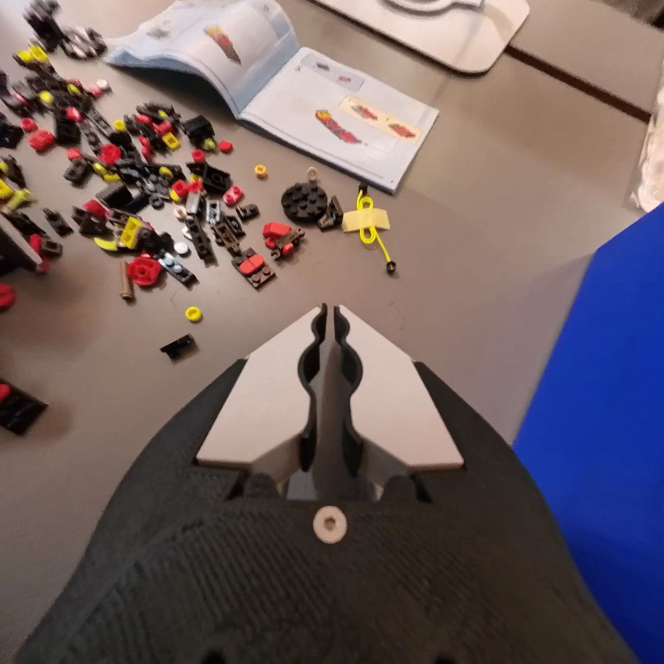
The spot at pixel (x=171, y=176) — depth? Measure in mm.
Maybe 190 millimeters.
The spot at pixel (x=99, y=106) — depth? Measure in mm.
Maybe 208 millimeters.
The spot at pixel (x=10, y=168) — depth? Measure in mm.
Maybe 175 millimeters.
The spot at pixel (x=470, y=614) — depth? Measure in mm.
Maybe 40 millimeters.
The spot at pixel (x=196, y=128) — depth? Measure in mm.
Maybe 194 millimeters.
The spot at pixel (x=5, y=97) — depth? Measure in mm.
Maybe 193 millimeters.
